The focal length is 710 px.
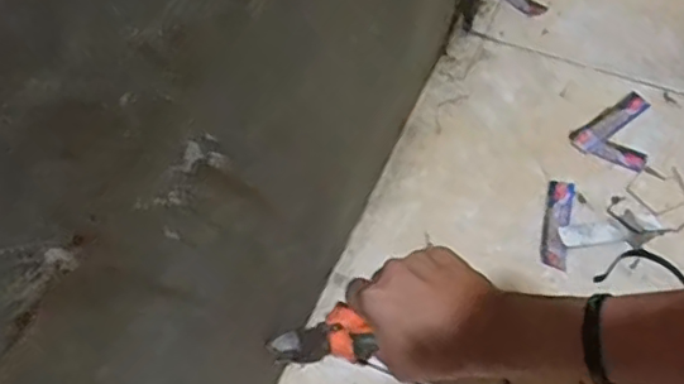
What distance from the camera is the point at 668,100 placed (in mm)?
737

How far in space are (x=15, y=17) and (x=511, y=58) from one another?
2.130ft

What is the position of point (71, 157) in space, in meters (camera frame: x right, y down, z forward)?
(-0.092, -0.012, 0.246)

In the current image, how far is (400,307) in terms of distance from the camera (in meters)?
0.505

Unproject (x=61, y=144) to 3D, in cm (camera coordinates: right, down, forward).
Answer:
(-9.2, -1.6, 23.8)

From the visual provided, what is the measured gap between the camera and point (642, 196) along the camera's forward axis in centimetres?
67.2

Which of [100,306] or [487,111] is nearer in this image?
[100,306]

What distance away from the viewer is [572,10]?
2.648ft

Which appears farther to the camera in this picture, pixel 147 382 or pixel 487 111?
pixel 487 111

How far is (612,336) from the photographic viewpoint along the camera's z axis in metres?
0.414

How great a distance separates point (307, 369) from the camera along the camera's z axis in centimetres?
59.4

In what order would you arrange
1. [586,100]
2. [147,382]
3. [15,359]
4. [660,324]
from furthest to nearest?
1. [586,100]
2. [660,324]
3. [147,382]
4. [15,359]

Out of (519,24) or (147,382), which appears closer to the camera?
(147,382)

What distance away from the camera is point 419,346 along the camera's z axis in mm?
494

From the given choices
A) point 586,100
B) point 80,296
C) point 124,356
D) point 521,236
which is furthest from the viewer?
point 586,100

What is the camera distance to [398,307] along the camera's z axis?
506mm

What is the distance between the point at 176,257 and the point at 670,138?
1.805 feet

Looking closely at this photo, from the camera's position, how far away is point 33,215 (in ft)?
0.767

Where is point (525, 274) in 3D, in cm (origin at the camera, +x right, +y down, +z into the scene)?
(16.4, 7.4, 63.3)

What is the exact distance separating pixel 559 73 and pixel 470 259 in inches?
9.90

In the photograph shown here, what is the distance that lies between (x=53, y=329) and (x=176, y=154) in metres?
0.088

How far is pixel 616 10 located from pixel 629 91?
0.129 meters

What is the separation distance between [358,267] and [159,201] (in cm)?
36.1
